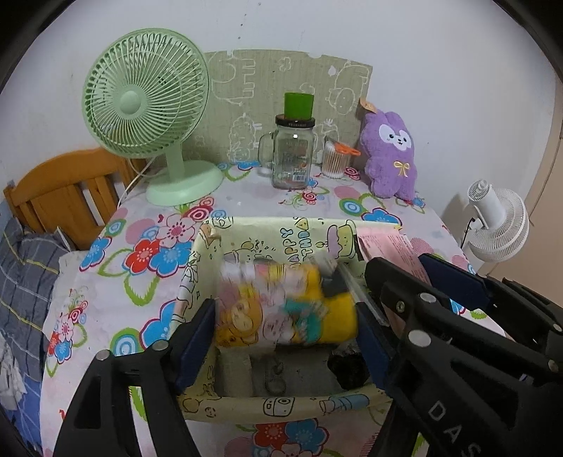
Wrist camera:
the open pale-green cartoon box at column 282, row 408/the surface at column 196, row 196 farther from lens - The surface at column 196, row 196.
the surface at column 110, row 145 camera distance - 9.2 inches.
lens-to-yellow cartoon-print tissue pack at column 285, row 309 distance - 3.9 inches.
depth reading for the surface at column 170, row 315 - 8.5 inches.
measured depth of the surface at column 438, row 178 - 22.1 inches.
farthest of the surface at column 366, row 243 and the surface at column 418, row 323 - The surface at column 366, row 243.
